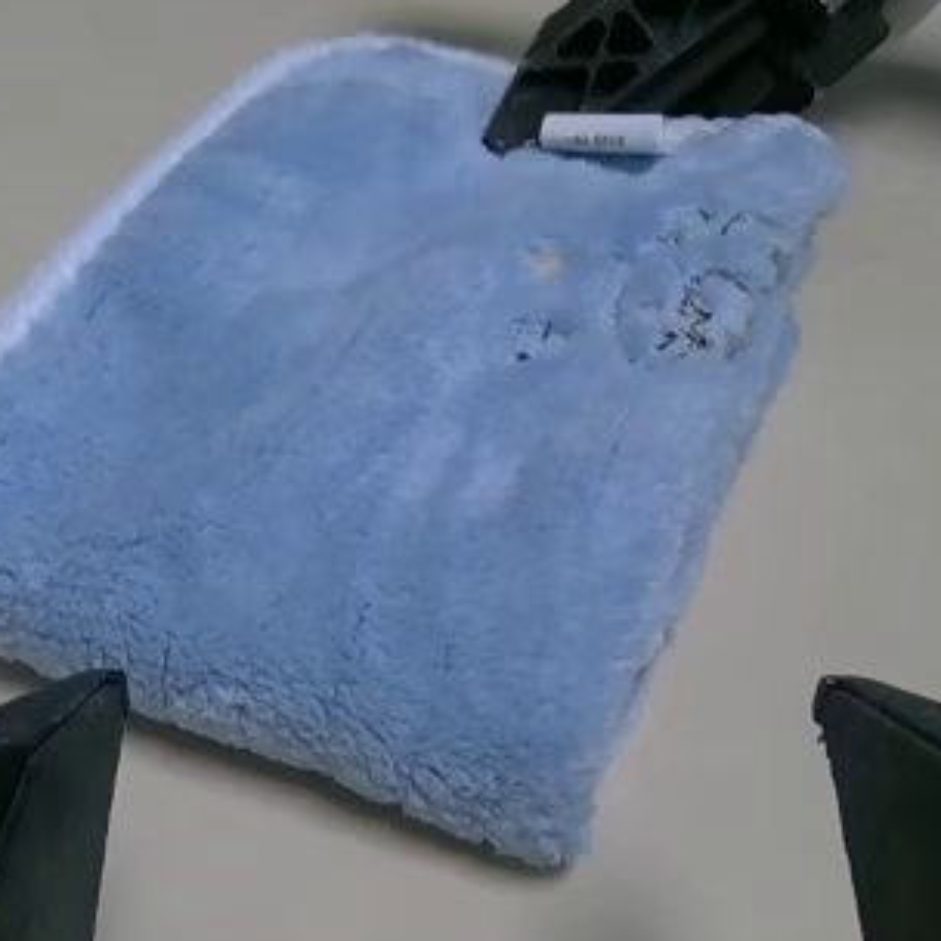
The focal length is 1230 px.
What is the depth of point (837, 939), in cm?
17.6
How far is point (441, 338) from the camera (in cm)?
22.7
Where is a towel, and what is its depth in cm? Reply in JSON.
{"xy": [357, 462], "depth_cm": 20.9}
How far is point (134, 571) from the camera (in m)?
0.195
